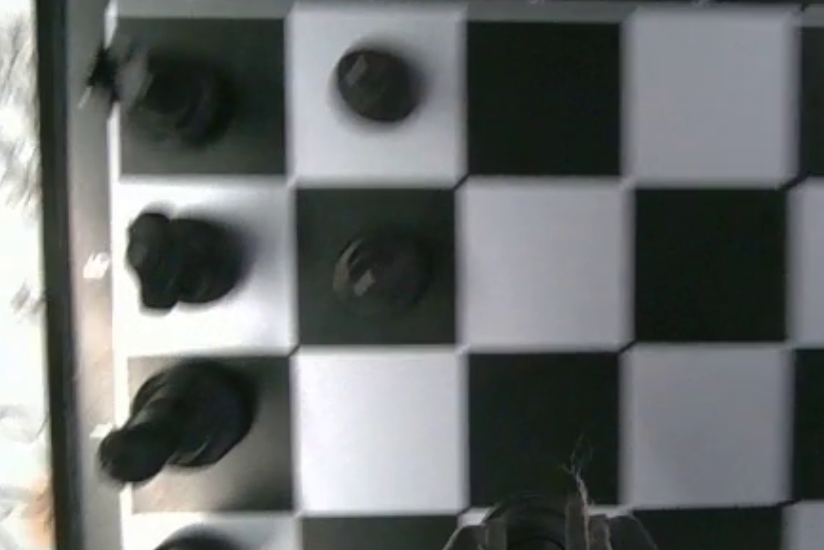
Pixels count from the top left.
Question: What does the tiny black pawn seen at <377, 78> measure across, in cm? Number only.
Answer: 1.5

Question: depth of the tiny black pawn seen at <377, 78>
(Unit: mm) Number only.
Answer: 145

